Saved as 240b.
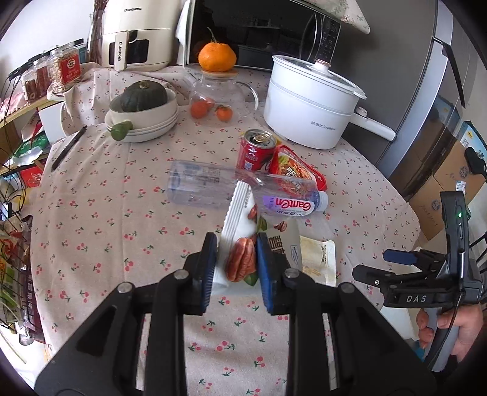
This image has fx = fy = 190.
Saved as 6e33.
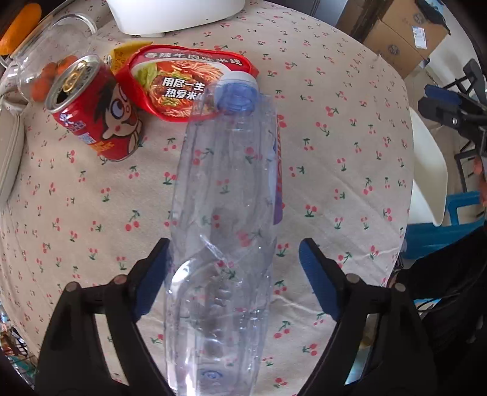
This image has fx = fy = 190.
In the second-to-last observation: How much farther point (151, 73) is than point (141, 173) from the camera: 12 centimeters.
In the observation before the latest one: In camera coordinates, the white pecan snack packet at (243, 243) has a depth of 11 centimeters.
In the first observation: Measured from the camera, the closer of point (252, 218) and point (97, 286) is point (252, 218).
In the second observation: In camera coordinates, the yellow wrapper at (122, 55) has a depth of 13 centimeters.
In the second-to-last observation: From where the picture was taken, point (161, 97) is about 33 centimeters away.
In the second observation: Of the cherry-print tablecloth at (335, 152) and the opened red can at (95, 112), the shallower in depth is the opened red can.
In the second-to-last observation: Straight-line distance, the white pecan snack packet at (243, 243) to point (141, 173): 25 centimeters.
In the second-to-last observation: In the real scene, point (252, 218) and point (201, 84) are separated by 37 centimeters, point to point.
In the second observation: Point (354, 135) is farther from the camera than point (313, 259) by 7 centimeters.
